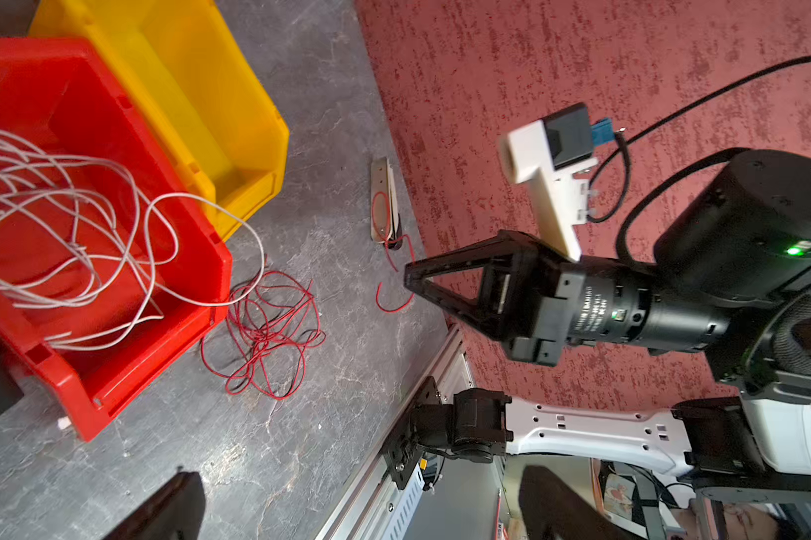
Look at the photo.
Q: Robot: what's my move to the yellow bin seen at x=165, y=44 in my own frame, on all axes? Tell me briefly.
A: Head 6.8 inches to the left, 5.5 inches up and 11.6 inches forward.
Q: How far must I push the gripper forward so the fingertips line up with the red plastic bin seen at x=39, y=90? Tell me briefly.
A: The red plastic bin seen at x=39, y=90: 6.3 inches.
Q: Am I supposed to move up or down in my camera frame to point at the red plastic bin seen at x=39, y=90? Tell me briefly.
A: Up in the wrist-cam view.
Q: What side-to-side motion aligns the claw with the red plastic bin seen at x=39, y=90? Tell me briefly.
A: Best guess: 7.3 inches to the left.
